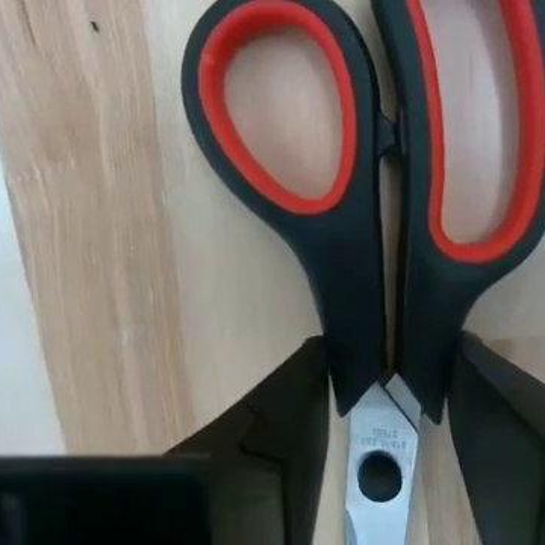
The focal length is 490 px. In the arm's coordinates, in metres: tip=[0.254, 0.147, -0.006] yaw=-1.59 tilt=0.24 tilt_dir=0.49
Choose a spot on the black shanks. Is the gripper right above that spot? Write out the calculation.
Black shanks: pixel (359, 358)
Going straight down, the gripper lands at: (384, 357)
Offset right in the picture ≈ -0.005 m
Offset up in the picture ≈ 0.002 m
Picture right, in the arm's axes = (cos(yaw), sin(yaw)) = (cos(-1.59), sin(-1.59)) = (-0.019, -1.000)
Picture up, in the arm's axes = (-sin(yaw), cos(yaw)) = (1.000, -0.019)
Move = offset right × picture right + offset up × picture up = -0.005 × (-0.019, -1.000) + 0.002 × (1.000, -0.019) = (0.002, 0.005) m
New position = tip + move = (0.254, 0.147) + (0.002, 0.005) = (0.256, 0.152) m
Distance to move = √(0.002² + 0.005²) = 0.005 m
Lined up (within 0.02 m)? 0.005 < 0.02, so yes
